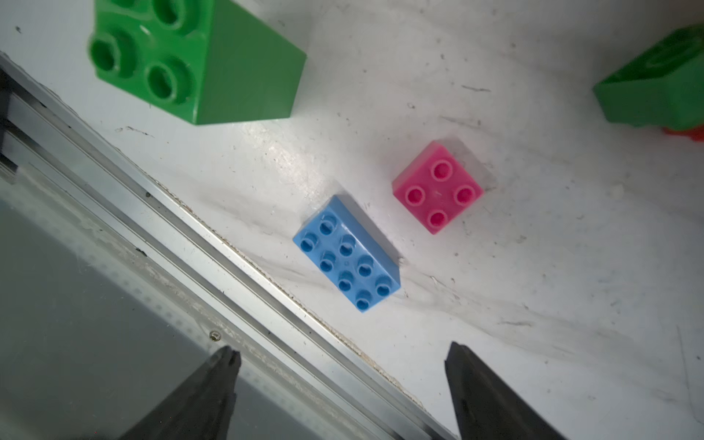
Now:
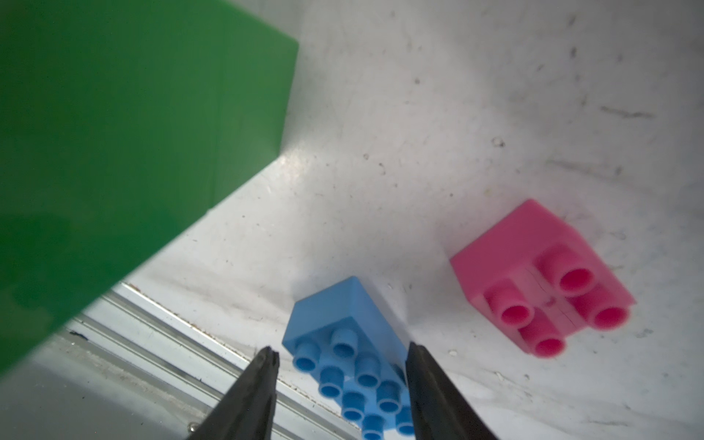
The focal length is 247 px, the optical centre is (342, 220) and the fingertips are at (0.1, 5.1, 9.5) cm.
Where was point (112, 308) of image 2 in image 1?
[168, 228]
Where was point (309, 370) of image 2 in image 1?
[310, 251]
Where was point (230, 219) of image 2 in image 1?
[257, 156]
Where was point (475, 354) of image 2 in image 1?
[415, 260]
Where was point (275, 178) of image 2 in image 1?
[287, 128]
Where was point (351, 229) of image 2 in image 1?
[331, 162]
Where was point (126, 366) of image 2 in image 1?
[170, 279]
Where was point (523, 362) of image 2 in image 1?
[448, 266]
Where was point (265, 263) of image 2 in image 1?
[277, 188]
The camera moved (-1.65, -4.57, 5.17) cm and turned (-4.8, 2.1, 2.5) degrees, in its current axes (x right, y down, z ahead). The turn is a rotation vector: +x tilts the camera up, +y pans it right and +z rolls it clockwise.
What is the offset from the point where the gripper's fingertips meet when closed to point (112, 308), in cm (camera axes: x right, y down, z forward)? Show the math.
Match in image 1: (168, 228)
Lens distortion: small
With the camera's turn undone = (168, 228) rotated by (4.8, -2.1, -2.5) degrees = (154, 215)
Disparity in y = 215 − 308 = -93 px
Pixels from centre = 215 − 220 = -5 px
Depth = (focal length × move down − pixels from centre × move ahead) ÷ disparity = (247 × (-4.57) − (-5) × 5.17) ÷ (-93) = (-1128.79 − (-25.85)) ÷ (-93) = -1102.94 ÷ (-93) = 11.9 cm
Right of the camera ≈ -11.1 cm
Down from the camera ≈ 4.0 cm
From the fingertips = (right, down, depth) − fingertips = (-11.1, 4.0, 11.9) − (0.1, 5.1, 9.5) = (-11.2, -1.1, 2.4) cm
Between the fingers? no
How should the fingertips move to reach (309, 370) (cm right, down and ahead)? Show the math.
Match in image 1: (310, 251)
Lens distortion: small
With the camera's turn undone = (310, 251) rotated by (4.8, -2.1, -2.5) degrees = (302, 232)
Disparity in y = 232 − 370 = -138 px
Pixels from centre = 232 − 220 = 12 px
Depth = (focal length × move down − pixels from centre × move ahead) ÷ disparity = (247 × (-4.57) − 12 × 5.17) ÷ (-138) = (-1128.79 − 62.04) ÷ (-138) = -1190.83 ÷ (-138) = 8.6 cm
Right of the camera ≈ -1.1 cm
Down from the camera ≈ 4.9 cm
From the fingertips = (right, down, depth) − fingertips = (-1.1, 4.9, 8.6) − (0.1, 5.1, 9.5) = (-1.2, -0.2, -0.9) cm
Between the fingers? yes
